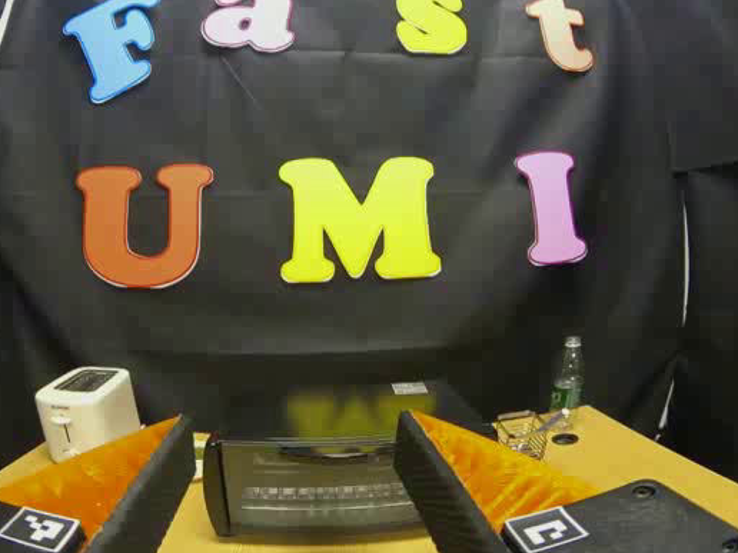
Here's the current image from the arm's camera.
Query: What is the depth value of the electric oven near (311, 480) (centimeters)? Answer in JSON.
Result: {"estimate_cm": 45.6}
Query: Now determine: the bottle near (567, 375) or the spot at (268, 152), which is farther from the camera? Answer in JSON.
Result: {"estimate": "spot at (268, 152)"}
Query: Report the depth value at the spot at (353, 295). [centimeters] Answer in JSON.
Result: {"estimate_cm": 90.6}
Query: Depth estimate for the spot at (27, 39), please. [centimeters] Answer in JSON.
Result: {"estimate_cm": 72.5}
